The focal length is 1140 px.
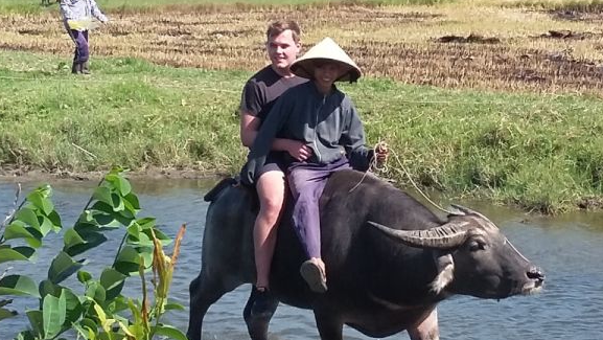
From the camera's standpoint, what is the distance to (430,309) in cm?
546

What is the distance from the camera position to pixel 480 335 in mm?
6852

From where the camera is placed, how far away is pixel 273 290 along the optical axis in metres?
5.96

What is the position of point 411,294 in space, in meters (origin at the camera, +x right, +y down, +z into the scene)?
(0.51, 0.58, 5.27)

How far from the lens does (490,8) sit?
32368 millimetres

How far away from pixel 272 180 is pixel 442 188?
471 cm

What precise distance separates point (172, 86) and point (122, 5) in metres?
17.8

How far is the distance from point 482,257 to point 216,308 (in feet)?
9.19

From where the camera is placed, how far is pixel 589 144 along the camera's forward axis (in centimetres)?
1010

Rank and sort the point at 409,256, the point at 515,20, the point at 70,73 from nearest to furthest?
1. the point at 409,256
2. the point at 70,73
3. the point at 515,20

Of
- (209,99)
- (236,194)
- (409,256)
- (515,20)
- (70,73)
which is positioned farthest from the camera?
(515,20)

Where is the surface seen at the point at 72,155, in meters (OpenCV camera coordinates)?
(-2.26, -0.15, 11.26)

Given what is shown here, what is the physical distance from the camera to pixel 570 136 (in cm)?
1044

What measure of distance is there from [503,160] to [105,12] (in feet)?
69.3

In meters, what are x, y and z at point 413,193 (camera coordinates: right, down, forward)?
(1.02, 0.21, 10.33)

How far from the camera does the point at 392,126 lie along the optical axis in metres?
11.2

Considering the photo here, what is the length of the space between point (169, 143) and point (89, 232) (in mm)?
8399

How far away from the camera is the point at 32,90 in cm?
1355

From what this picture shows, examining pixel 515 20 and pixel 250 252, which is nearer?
pixel 250 252

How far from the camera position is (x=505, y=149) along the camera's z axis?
10.3m

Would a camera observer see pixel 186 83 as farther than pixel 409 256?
Yes

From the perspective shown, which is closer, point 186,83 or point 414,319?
point 414,319

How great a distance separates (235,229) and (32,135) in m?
5.96
